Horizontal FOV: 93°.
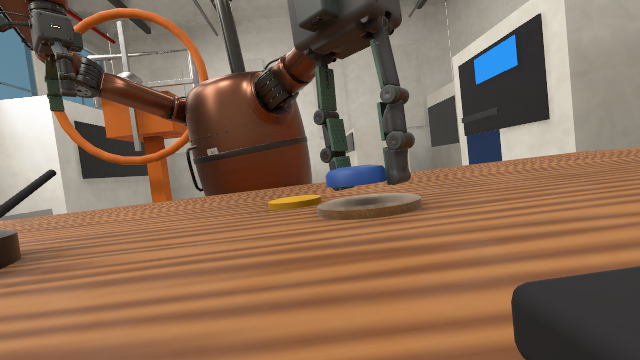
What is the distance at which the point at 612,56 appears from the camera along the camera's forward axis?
4.26m

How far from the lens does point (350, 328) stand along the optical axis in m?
0.09

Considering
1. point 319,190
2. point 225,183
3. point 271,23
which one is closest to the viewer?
point 319,190

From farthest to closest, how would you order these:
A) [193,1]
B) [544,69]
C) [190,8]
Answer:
[190,8], [193,1], [544,69]

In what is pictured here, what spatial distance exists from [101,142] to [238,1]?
633.8 cm

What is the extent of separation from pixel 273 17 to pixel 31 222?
12.38 metres

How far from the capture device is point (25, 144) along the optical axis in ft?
18.64

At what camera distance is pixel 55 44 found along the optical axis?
633mm

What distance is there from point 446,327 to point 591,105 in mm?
5746

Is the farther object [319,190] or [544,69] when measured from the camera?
[544,69]

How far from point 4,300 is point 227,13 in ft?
3.60

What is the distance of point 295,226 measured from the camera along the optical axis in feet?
0.83

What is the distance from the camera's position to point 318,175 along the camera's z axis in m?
11.81

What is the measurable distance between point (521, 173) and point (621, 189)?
0.23 meters

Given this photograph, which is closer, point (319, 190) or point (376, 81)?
point (319, 190)

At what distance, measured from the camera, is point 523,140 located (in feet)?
17.27

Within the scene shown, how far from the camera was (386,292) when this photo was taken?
0.11 m

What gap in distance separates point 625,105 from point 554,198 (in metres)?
5.89

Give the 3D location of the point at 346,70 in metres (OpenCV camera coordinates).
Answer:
(1.022, -4.224, 11.708)

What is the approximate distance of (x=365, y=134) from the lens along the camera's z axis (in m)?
8.03

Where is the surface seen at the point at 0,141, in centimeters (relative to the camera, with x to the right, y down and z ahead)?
(-595.4, -71.7, 565.6)

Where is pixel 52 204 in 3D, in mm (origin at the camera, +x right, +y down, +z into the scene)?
(-5068, 464, 5751)
